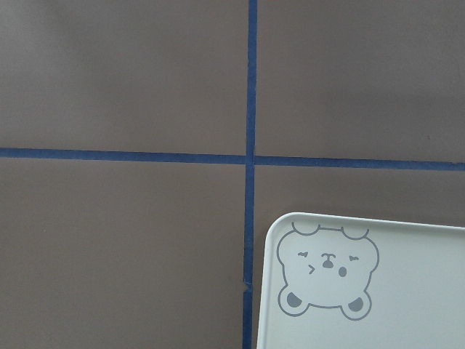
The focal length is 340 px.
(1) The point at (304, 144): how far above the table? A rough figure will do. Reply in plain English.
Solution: It's 0 mm up.
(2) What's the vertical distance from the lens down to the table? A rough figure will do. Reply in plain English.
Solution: It's 369 mm up.
